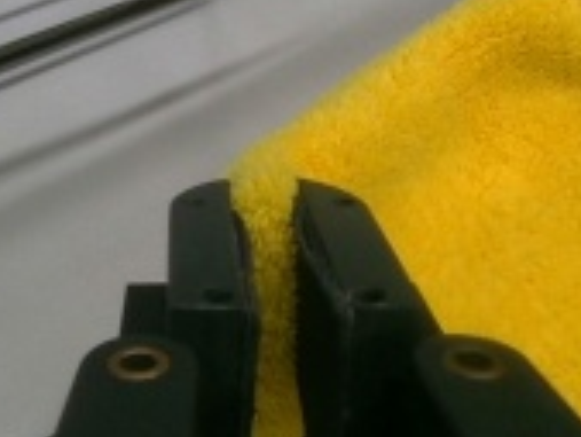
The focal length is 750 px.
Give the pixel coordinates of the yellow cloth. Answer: (558, 201)
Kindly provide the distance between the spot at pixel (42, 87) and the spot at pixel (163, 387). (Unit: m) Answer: About 0.113 m
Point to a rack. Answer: Not found
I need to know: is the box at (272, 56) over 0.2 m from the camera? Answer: Box not visible
